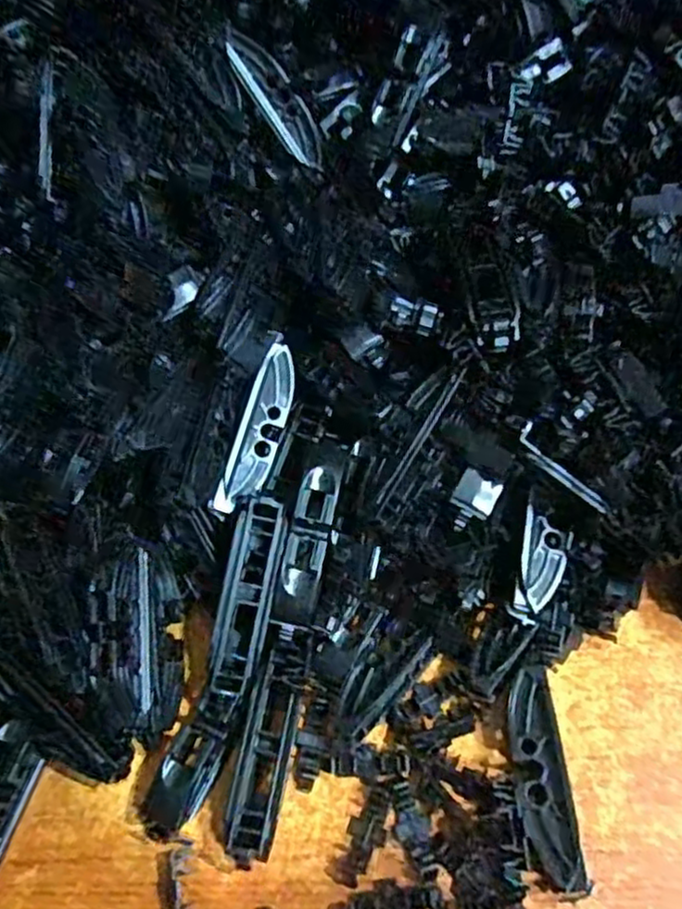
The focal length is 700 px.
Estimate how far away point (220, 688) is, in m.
0.265
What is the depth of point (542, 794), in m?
0.249
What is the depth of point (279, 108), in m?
0.344
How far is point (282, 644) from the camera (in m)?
0.263
